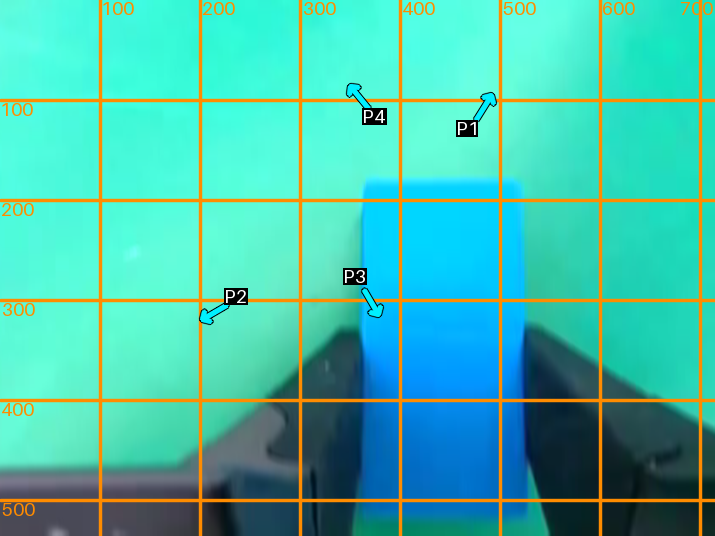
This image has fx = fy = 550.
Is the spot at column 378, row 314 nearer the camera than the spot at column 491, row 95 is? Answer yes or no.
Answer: yes
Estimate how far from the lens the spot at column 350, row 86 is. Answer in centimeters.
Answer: 12 cm
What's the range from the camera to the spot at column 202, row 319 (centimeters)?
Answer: 11 cm
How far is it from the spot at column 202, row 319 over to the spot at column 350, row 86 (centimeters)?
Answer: 6 cm
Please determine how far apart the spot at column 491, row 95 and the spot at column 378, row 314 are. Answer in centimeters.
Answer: 6 cm
